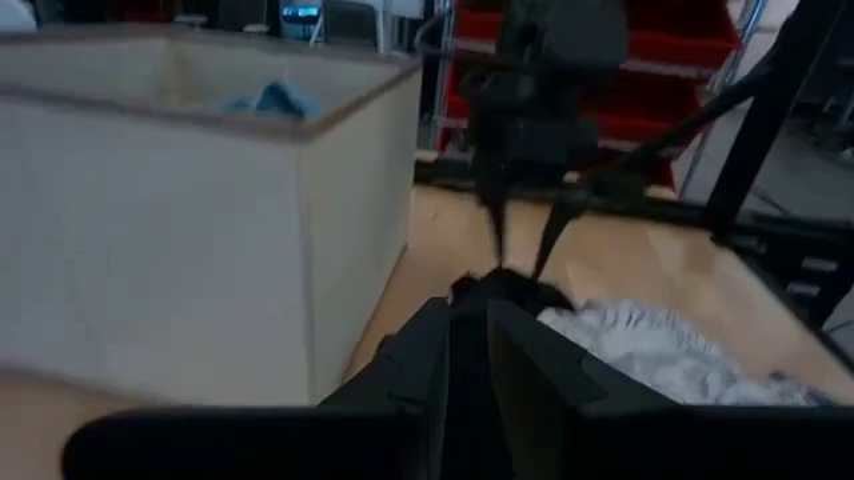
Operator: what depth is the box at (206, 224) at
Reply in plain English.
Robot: Roughly 0.193 m from the viewpoint.
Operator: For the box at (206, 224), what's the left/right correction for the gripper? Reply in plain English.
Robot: 0.111 m left to line up with the box at (206, 224).
